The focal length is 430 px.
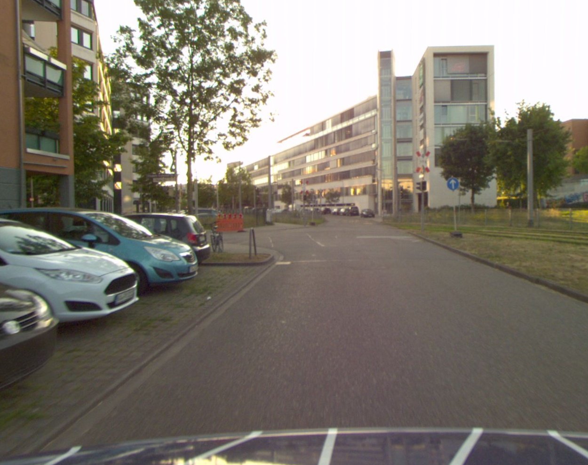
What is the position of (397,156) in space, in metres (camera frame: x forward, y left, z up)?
(73.82, -18.89, 13.51)

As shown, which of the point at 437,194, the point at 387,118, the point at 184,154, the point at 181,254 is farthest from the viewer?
the point at 387,118

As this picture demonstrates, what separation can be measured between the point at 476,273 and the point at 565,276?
2.17 m

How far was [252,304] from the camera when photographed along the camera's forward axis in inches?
313

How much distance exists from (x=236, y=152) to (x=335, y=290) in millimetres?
8595

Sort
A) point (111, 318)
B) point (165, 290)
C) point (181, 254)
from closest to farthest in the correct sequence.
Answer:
point (111, 318)
point (165, 290)
point (181, 254)

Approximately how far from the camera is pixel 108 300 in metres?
5.81

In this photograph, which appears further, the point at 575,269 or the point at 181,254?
the point at 575,269

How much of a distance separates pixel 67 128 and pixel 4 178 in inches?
139

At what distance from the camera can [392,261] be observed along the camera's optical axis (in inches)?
512

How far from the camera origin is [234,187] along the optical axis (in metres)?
38.7

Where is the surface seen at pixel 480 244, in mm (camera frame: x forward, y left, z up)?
(16819, -7707, -461)

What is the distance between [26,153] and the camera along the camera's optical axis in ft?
47.4

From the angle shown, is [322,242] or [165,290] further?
[322,242]

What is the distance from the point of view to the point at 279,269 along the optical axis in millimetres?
12394

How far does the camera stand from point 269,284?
994cm

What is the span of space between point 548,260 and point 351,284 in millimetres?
6185

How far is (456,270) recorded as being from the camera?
11.0 m

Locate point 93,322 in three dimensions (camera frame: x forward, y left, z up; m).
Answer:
(5.45, 2.35, -1.06)

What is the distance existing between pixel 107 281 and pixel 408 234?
796 inches

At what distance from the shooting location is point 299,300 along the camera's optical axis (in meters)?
8.06

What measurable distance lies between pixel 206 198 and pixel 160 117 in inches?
2565

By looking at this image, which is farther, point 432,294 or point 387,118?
point 387,118
